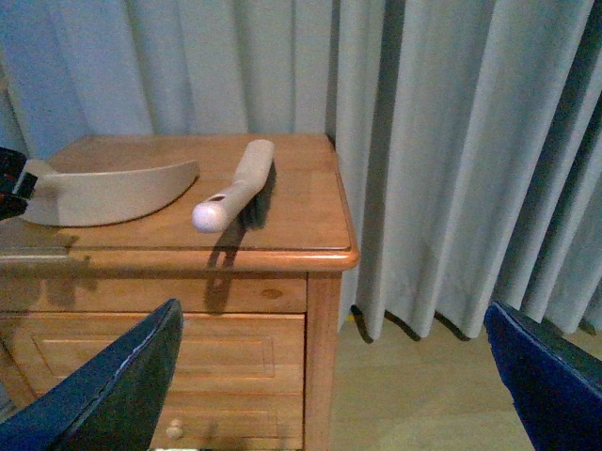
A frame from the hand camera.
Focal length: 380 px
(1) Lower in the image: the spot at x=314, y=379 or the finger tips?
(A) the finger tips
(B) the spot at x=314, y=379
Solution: (B)
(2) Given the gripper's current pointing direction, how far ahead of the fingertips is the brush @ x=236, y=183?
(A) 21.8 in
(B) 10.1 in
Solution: (B)
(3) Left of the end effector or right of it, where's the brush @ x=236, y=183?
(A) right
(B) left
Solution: (B)
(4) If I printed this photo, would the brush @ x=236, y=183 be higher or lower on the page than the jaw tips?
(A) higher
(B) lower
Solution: (A)
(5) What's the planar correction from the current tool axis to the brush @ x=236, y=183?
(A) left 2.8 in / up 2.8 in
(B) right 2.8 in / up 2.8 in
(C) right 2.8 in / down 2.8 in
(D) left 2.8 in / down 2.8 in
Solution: (D)
